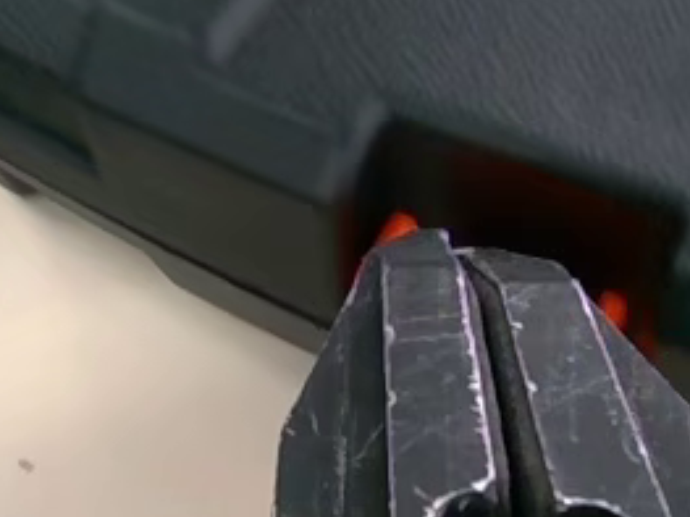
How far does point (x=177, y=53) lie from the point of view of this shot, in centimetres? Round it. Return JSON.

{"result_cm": 13}

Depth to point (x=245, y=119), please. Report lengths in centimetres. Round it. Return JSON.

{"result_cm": 13}

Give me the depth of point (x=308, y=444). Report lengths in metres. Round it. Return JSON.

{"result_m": 0.07}

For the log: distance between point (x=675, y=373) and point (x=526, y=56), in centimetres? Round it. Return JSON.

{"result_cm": 4}

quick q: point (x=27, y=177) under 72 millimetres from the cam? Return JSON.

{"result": false}

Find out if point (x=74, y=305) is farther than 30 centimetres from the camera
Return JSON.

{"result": false}

